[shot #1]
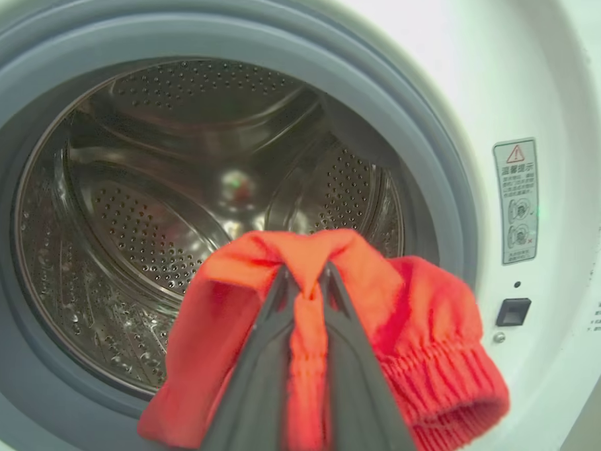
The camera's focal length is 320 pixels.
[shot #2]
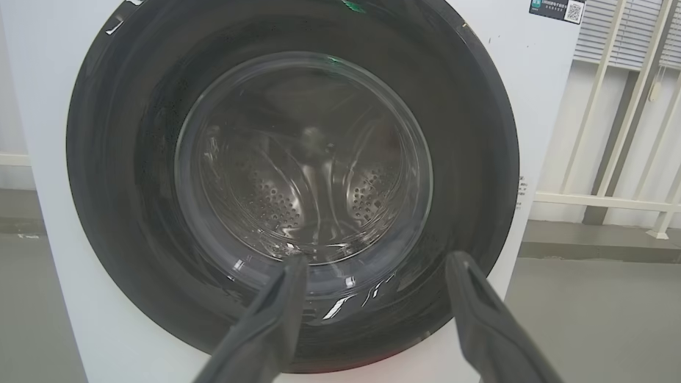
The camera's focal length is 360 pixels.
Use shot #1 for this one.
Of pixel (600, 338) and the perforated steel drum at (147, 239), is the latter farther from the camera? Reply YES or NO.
YES

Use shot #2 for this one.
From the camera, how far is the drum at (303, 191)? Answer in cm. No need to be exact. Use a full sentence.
The drum at (303, 191) lies at roughly 51 centimeters from the camera.

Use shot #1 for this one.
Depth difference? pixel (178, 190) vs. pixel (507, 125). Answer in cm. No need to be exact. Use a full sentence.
Behind pixel (507, 125), at a greater camera distance, sits pixel (178, 190), by 36 centimeters.

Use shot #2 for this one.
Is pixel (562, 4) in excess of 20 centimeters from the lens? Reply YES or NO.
YES

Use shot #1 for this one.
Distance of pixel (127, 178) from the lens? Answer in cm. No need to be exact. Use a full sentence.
As far as I can tell, pixel (127, 178) is 53 centimeters from the camera.

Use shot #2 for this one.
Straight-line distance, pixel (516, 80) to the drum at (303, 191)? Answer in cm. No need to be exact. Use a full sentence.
The direct distance between pixel (516, 80) and the drum at (303, 191) works out to 31 centimeters.

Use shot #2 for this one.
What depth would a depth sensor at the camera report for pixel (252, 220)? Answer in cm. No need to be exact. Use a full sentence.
The distance between the lens and pixel (252, 220) is 52 centimeters.

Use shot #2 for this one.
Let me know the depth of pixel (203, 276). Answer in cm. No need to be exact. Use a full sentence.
As far as I can tell, pixel (203, 276) is 47 centimeters from the camera.

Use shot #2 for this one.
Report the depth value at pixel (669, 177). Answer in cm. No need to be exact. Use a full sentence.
Along the camera's viewing axis, pixel (669, 177) is 148 centimeters out.

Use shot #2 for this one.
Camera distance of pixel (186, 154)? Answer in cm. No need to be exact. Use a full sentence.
The distance between the lens and pixel (186, 154) is 46 centimeters.

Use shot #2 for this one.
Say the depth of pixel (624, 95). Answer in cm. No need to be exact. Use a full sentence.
The estimated depth of pixel (624, 95) from the camera is 142 centimeters.

